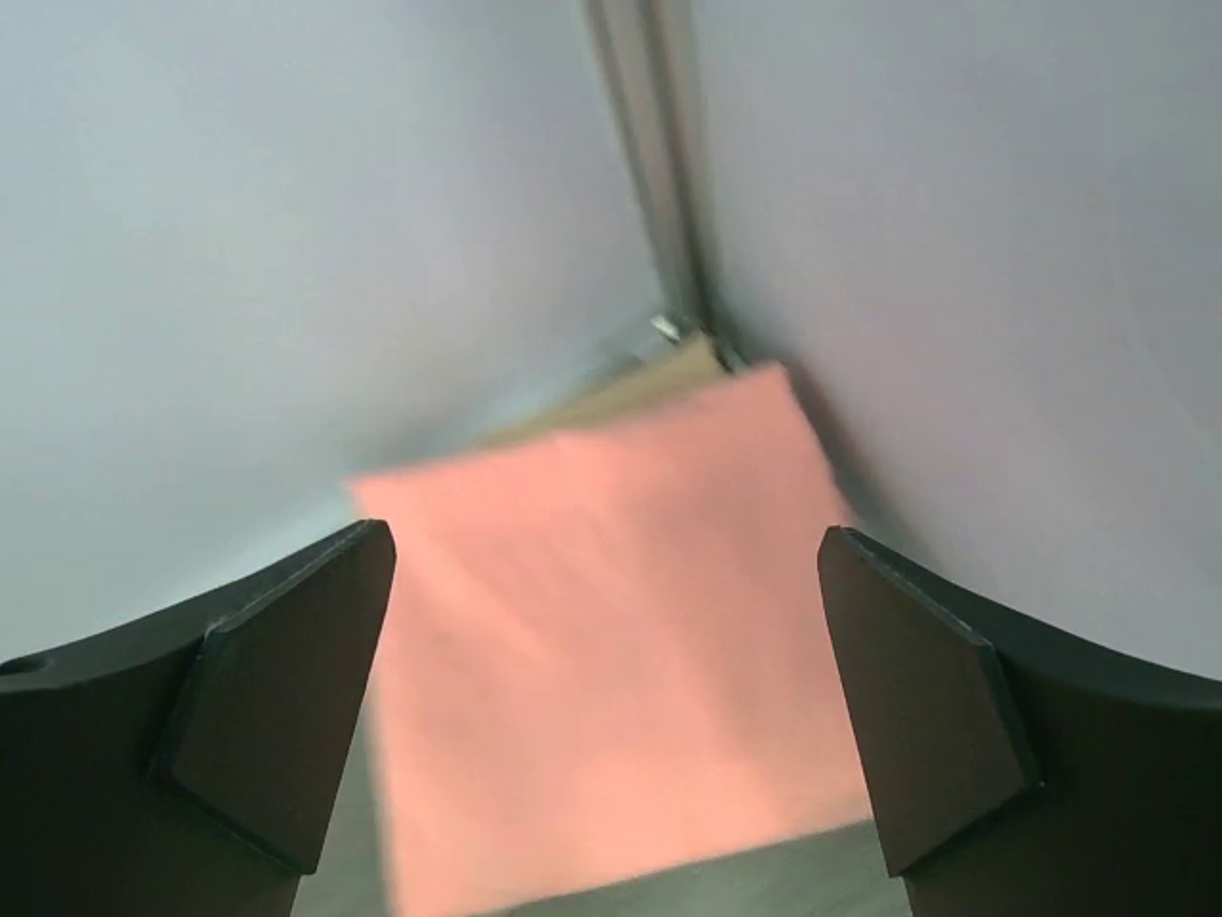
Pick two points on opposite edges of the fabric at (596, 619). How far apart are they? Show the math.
Real size ≈ 21.7 cm
Endpoints: (552, 437), (658, 867)
Size in the image = sqrt((658 - 552)^2 + (867 - 437)^2) = 443 px
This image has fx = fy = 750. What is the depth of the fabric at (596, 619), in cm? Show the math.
Depth = focal length * real size / size in the image = 750 * 21.7 / 443 = 36.7 cm
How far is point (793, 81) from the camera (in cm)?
22.5
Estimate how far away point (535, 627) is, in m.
0.387
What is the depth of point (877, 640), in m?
0.119
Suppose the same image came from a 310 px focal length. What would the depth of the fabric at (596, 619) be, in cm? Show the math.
Depth = focal length * real size / size in the image = 310 * 21.7 / 443 = 15.2 cm
